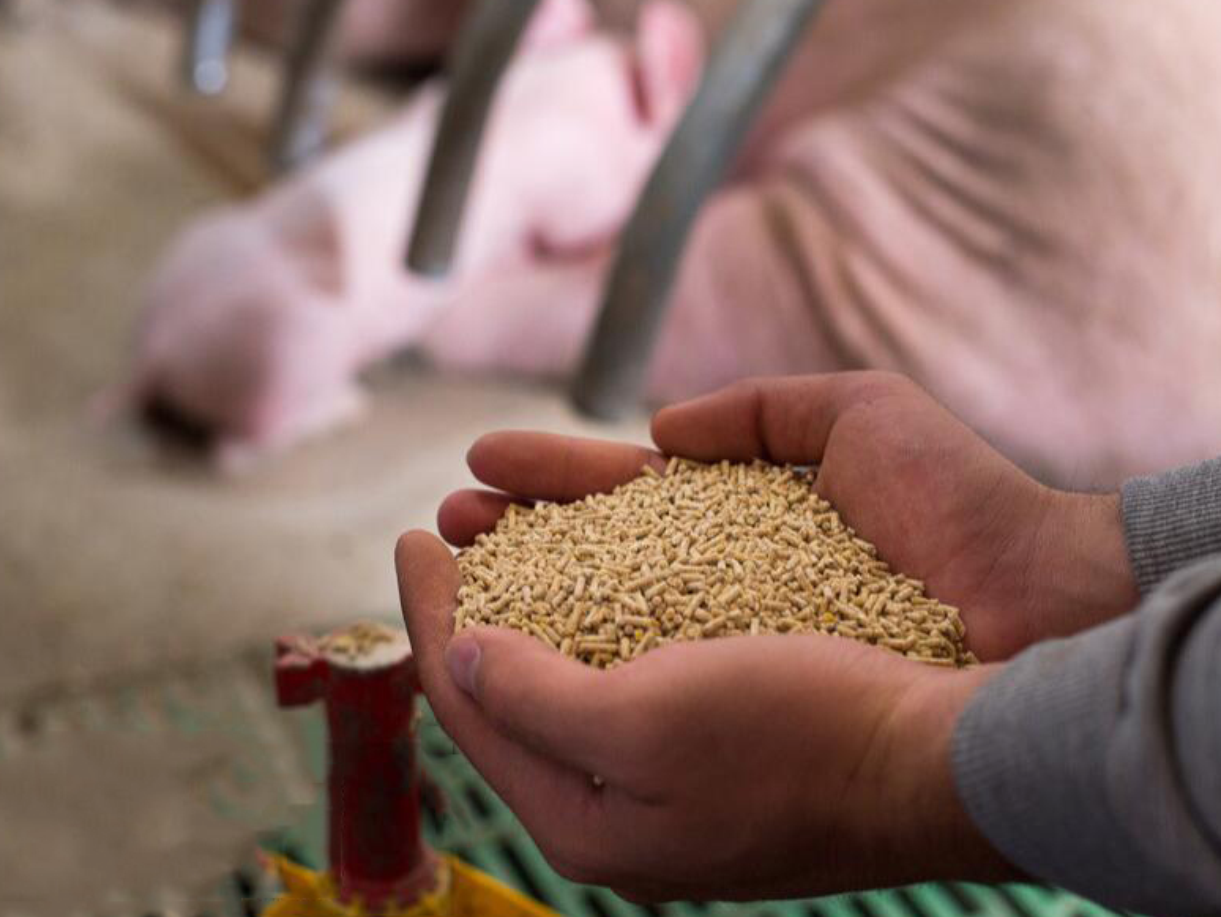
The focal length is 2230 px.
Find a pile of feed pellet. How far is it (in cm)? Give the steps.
Location: (694, 568)
Edges: (458, 559), (955, 611)
Apparent size = sqrt((955 - 458)^2 + (611 - 559)^2) = 500 px
Real size ≈ 13.0 cm
Depth = focal length * real size / apparent size = 2230 * 13.0 / 500 = 58.0 cm
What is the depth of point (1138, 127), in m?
0.795
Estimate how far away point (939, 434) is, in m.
0.592
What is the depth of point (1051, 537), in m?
0.590
